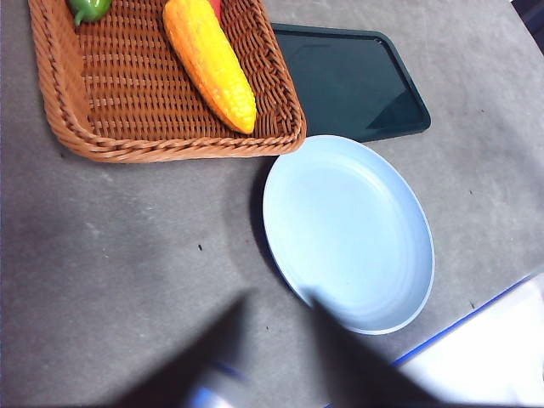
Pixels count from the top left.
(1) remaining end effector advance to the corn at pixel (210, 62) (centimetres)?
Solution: 24.8 cm
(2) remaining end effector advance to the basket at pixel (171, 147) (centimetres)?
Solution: 16.0 cm
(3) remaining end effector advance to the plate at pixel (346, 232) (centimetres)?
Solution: 25.9 cm
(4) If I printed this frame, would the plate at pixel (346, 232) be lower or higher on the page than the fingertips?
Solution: Higher
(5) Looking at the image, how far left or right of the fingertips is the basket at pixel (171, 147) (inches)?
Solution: Left by 3.0 in
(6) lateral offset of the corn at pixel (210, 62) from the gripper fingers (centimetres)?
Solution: Left by 5.9 cm
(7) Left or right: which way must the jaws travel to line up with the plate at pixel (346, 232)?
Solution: Right
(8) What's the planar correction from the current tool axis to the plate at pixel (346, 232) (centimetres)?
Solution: Right by 6.9 cm; down by 9.6 cm
